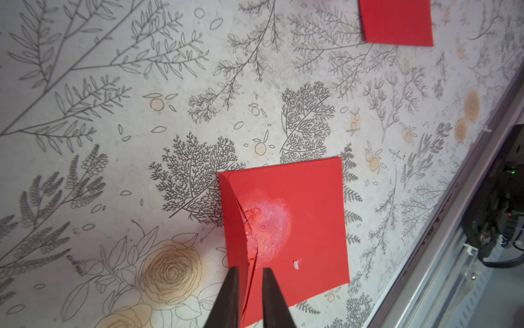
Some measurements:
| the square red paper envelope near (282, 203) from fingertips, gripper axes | right 0.021 metres, then up 0.003 metres, then forward 0.053 metres |
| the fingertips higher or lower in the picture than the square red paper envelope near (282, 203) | lower |
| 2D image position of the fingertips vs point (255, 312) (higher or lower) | higher |
